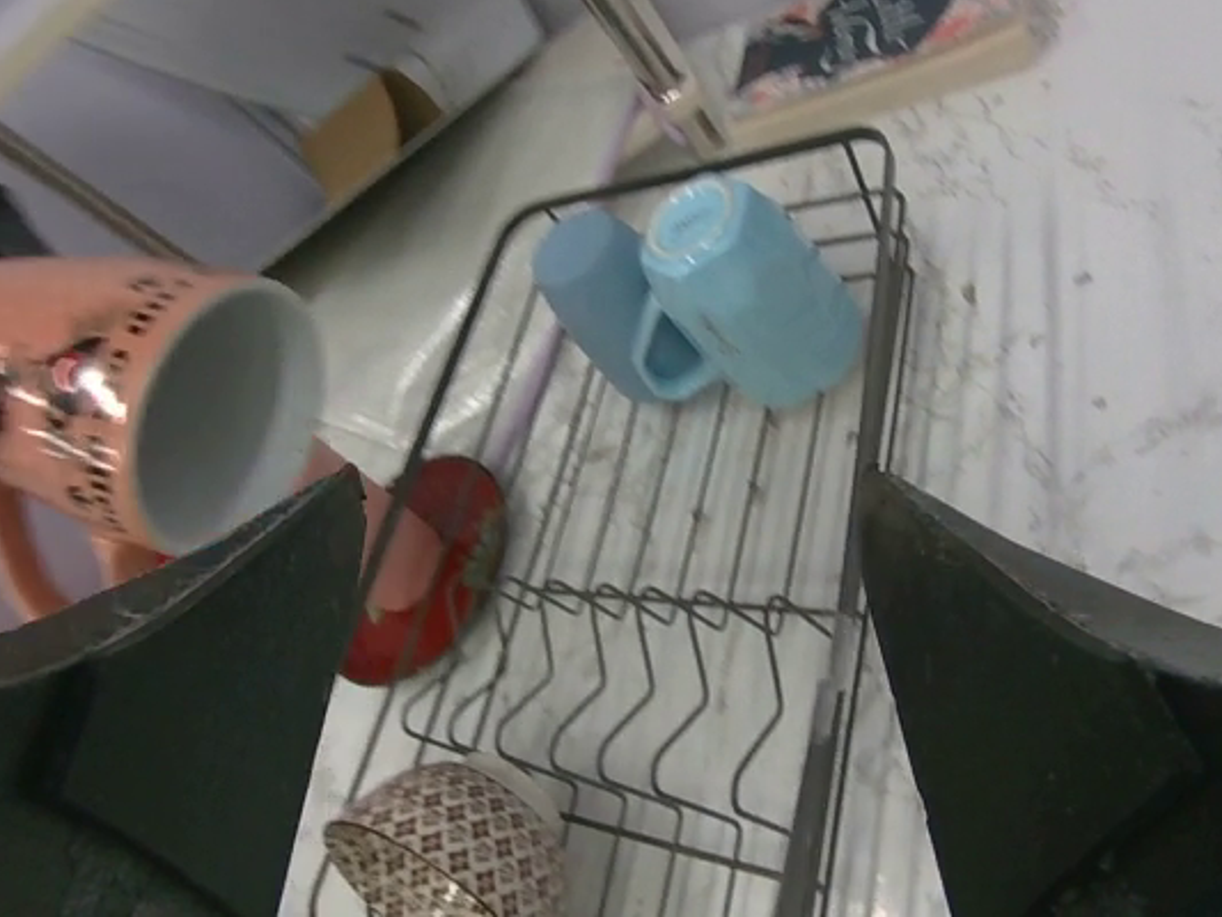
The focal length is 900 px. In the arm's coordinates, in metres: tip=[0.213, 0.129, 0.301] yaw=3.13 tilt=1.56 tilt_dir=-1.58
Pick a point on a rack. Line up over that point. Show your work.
Rack: at (661, 659)
Where the gripper would land: (1040, 832)
Offset right in the image ≈ -0.160 m
Offset up in the image ≈ 0.103 m
Image right, in the arm's axes = (cos(yaw), sin(yaw)) = (cos(3.13), sin(3.13)) = (-1.000, 0.012)
Image up, in the arm's axes = (-sin(yaw), cos(yaw)) = (-0.012, -1.000)
Move = offset right × image right + offset up × image up = -0.160 × (-1.000, 0.012) + 0.103 × (-0.012, -1.000) = (0.159, -0.105) m
New position = tip + move = (0.213, 0.129) + (0.159, -0.105) = (0.372, 0.024) m
Distance to move = √(0.159² + (-0.105)²) = 0.191 m
Lined up already (within 0.02 m)? 0.191 ≥ 0.02, so no
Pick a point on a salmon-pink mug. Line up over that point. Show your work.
Salmon-pink mug: at (168, 429)
Where the gripper would land: (1040, 832)
Offset right in the image ≈ -0.114 m
Offset up in the image ≈ 0.047 m
Image right, in the arm's axes = (cos(yaw), sin(yaw)) = (cos(3.13), sin(3.13)) = (-1.000, 0.012)
Image up, in the arm's axes = (-sin(yaw), cos(yaw)) = (-0.012, -1.000)
Move = offset right × image right + offset up × image up = -0.114 × (-1.000, 0.012) + 0.047 × (-0.012, -1.000) = (0.113, -0.048) m
New position = tip + move = (0.213, 0.129) + (0.113, -0.048) = (0.326, 0.081) m
Distance to move = √(0.113² + (-0.048)²) = 0.123 m
Lined up already (within 0.02 m)? 0.123 ≥ 0.02, so no
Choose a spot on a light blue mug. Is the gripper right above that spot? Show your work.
Light blue mug: at (743, 285)
Where the gripper would land: (1040, 832)
Offset right in the image ≈ -0.040 m
Offset up in the image ≈ 0.214 m
Image right, in the arm's axes = (cos(yaw), sin(yaw)) = (cos(3.13), sin(3.13)) = (-1.000, 0.012)
Image up, in the arm's axes = (-sin(yaw), cos(yaw)) = (-0.012, -1.000)
Move = offset right × image right + offset up × image up = -0.040 × (-1.000, 0.012) + 0.214 × (-0.012, -1.000) = (0.037, -0.214) m
New position = tip + move = (0.213, 0.129) + (0.037, -0.214) = (0.250, -0.085) m
Distance to move = √(0.037² + (-0.214)²) = 0.217 m
Lined up (within 0.02 m)? 0.217 ≥ 0.02, so no
